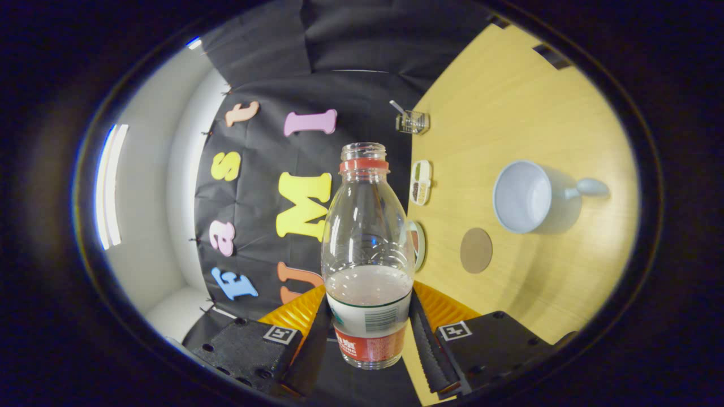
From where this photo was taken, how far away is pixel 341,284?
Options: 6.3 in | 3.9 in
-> 3.9 in
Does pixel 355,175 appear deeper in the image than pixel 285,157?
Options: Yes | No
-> No
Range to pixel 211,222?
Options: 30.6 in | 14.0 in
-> 30.6 in
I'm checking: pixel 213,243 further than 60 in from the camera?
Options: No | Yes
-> No
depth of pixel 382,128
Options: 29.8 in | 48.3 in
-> 29.8 in
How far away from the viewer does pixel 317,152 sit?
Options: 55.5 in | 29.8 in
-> 29.8 in
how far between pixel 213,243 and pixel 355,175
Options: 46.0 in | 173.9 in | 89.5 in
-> 46.0 in
